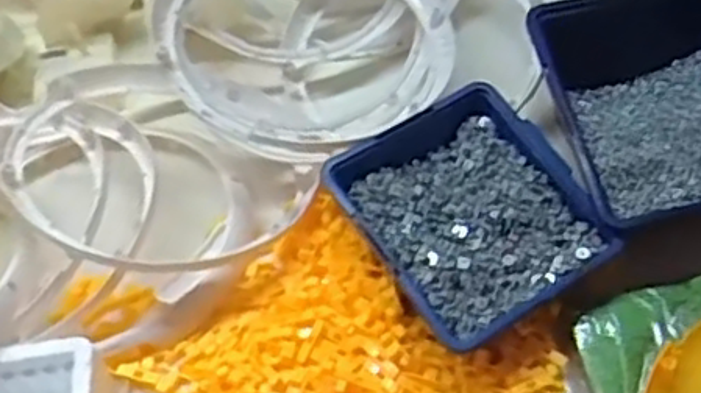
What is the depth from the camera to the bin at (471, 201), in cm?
55.1
